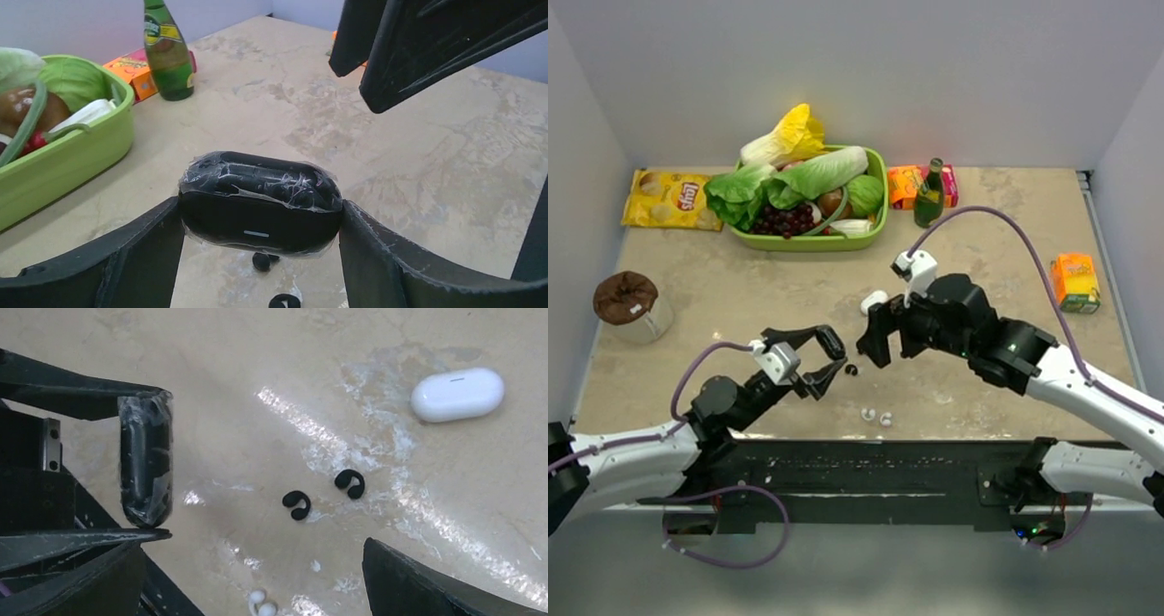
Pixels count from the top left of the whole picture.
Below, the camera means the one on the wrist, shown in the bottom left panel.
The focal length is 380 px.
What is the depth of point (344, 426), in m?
0.342
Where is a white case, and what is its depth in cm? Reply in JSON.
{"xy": [457, 394], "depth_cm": 29.3}
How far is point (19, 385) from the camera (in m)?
0.180
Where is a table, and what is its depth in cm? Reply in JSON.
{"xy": [229, 323], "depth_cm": 39.5}
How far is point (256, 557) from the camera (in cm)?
35.4
